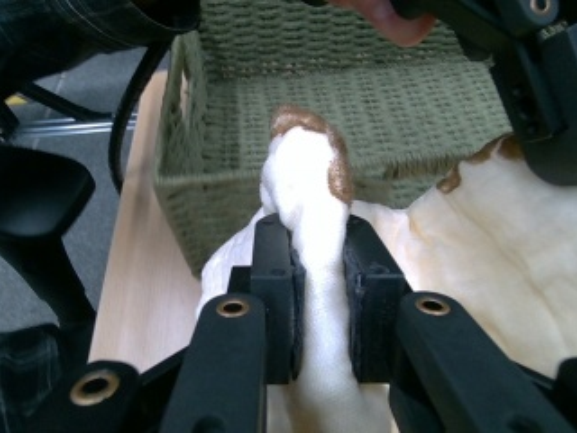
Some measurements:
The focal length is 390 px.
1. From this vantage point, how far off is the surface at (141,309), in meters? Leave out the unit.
0.306
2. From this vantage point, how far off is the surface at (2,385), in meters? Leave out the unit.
0.335
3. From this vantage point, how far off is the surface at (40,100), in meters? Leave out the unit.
1.265
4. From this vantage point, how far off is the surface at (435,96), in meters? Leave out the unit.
0.435
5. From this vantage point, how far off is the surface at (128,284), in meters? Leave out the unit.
0.319
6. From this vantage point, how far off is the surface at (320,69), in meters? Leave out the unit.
0.461
